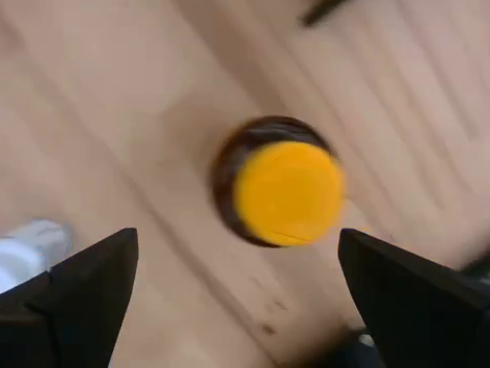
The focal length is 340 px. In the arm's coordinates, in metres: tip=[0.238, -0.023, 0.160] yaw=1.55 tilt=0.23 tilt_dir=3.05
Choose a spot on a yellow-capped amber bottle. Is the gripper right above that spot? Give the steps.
Yellow-capped amber bottle: pixel (288, 194)
Where the gripper would land: (219, 178)
Gap right in the image ≈ 0.023 m
Gap up in the image ≈ 0.008 m (measured in the arm's xy plane; from this camera angle, the point appears below the landing spot)
Image right, in the arm's axes = (cos(yaw), sin(yaw)) = (cos(1.55), sin(1.55)) = (0.021, 1.000)
Image up, in the arm's axes = (-sin(yaw), cos(yaw)) = (-1.000, 0.021)
Move = gap right × image right + gap up × image up = 0.023 × (0.021, 1.000) + 0.008 × (-1.000, 0.021) = (-0.008, 0.023) m
Goal = tip + move = (0.238, -0.023) + (-0.008, 0.023) = (0.230, 0.000) m
Length of the move = √((-0.008)² + 0.023²) = 0.024 m
Lined up (within 0.02 m)? 0.024 ≥ 0.02, so no
